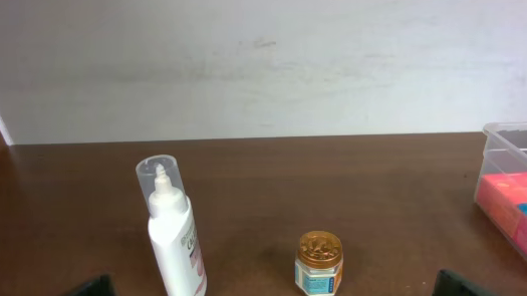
**The gripper is over the bottle at <172, 227> and must go to the jar at <319, 255>. Which way across the image should it move, right or left?**
right

**Scanning the photo from the right edge inward, does the jar at <319, 255> show up later than the bottle at <172, 227>?**
no

